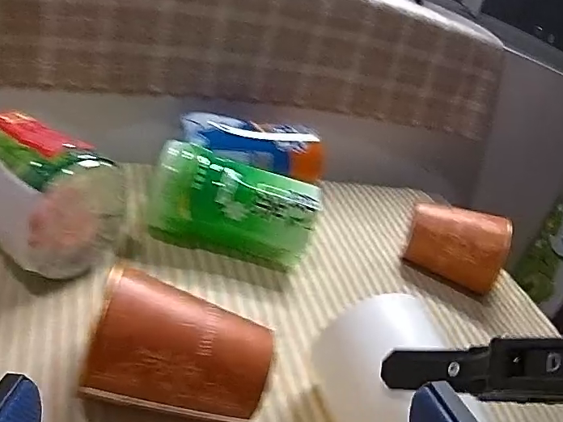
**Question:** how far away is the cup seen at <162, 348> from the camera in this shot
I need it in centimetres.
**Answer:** The cup seen at <162, 348> sits about 21.5 cm away.

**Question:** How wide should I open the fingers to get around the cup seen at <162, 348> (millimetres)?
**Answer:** 57 mm, roughly.

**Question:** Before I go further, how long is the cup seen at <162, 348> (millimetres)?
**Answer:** 83 mm end to end.

